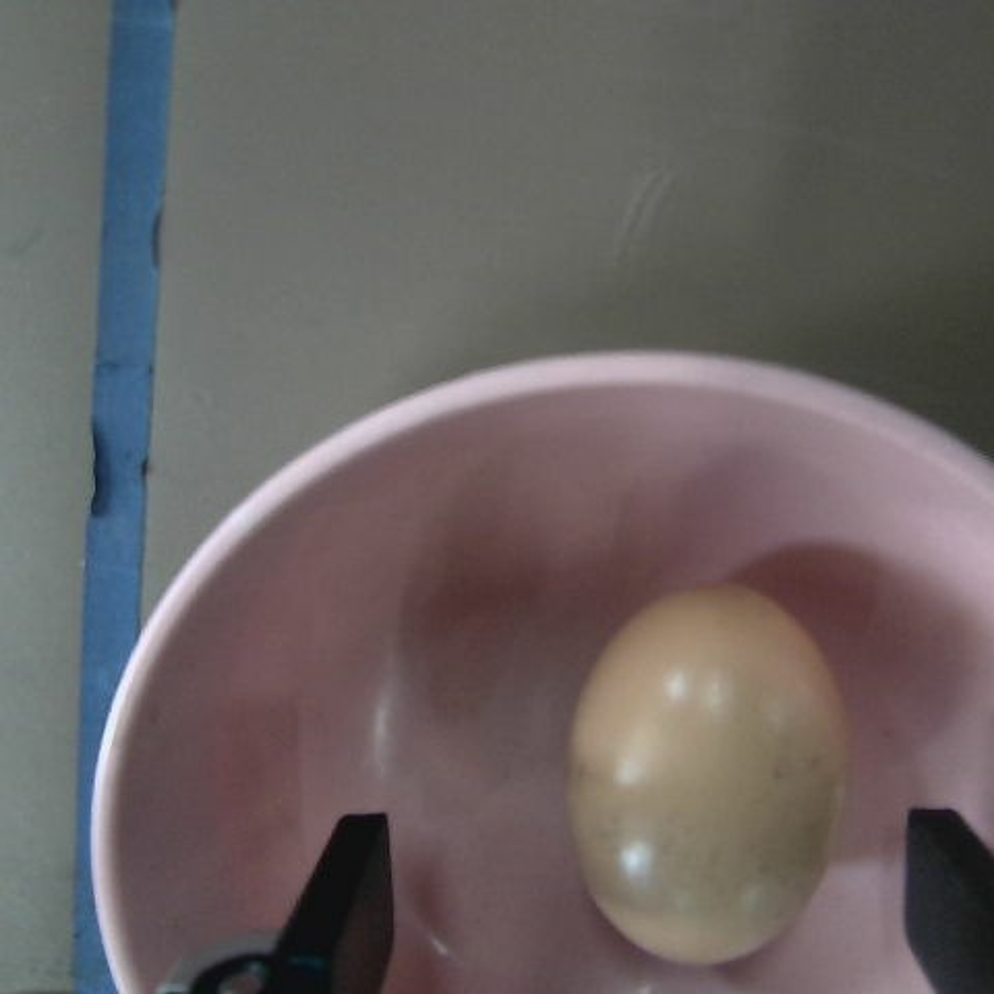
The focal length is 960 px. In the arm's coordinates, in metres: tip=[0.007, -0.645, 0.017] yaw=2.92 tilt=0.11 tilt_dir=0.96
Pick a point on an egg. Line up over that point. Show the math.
Egg: pixel (709, 756)
Going straight down, the gripper lands at: (642, 844)
Error right in the image ≈ 0.008 m
Error up in the image ≈ 0.029 m
Image right, in the arm's axes = (cos(yaw), sin(yaw)) = (cos(2.92), sin(2.92)) = (-0.976, 0.220)
Image up, in the arm's axes = (-sin(yaw), cos(yaw)) = (-0.220, -0.976)
Move = error right × image right + error up × image up = 0.008 × (-0.976, 0.220) + 0.029 × (-0.220, -0.976) = (-0.014, -0.027) m
Target = tip + move = (0.007, -0.645) + (-0.014, -0.027) = (-0.007, -0.672) m
Distance to move = √((-0.014)² + (-0.027)²) = 0.030 m
Lined up already (within 0.02 m)? 0.030 ≥ 0.02, so no
